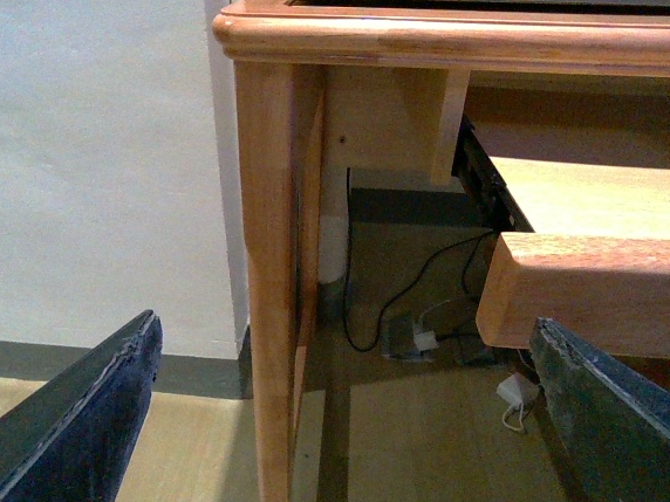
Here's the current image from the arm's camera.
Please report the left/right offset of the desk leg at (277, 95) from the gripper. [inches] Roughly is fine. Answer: left by 1 in
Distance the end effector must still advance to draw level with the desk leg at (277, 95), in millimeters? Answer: 222 mm
